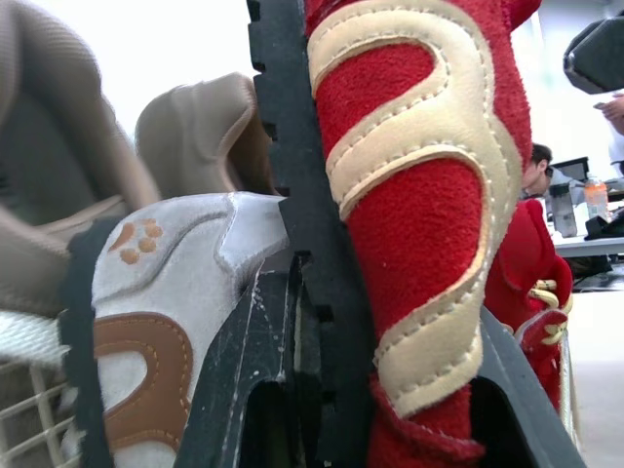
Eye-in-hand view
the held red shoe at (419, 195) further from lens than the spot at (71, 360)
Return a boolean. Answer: false
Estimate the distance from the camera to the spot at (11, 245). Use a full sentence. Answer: In camera coordinates, the spot at (11, 245) has a depth of 10.9 centimetres.
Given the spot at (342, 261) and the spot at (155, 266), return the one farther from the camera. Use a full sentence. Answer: Of the spot at (342, 261) and the spot at (155, 266), the more distant from the viewpoint is the spot at (155, 266).
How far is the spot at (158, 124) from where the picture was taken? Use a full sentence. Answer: The z-distance from the camera to the spot at (158, 124) is 20.8 centimetres.
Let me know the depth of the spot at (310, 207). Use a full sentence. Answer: From the lens, the spot at (310, 207) is about 7.2 centimetres away.
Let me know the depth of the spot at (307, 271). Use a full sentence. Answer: The distance between the camera and the spot at (307, 271) comes out to 6.9 centimetres.
